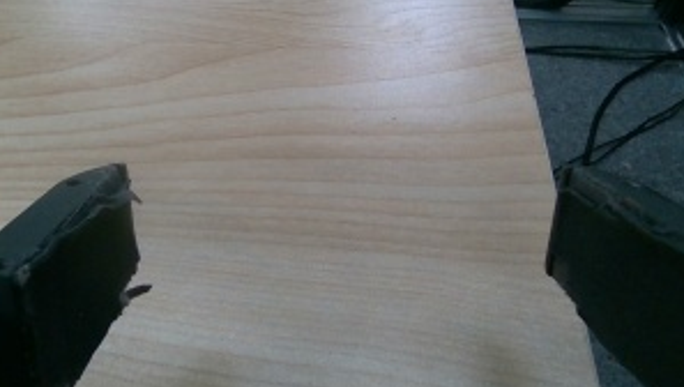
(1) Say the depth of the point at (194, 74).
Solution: 6.8in
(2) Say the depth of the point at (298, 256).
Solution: 5.1in
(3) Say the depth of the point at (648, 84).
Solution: 45.7in
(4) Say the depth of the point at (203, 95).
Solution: 6.6in
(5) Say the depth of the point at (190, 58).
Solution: 7.0in
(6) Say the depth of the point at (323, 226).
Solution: 5.4in
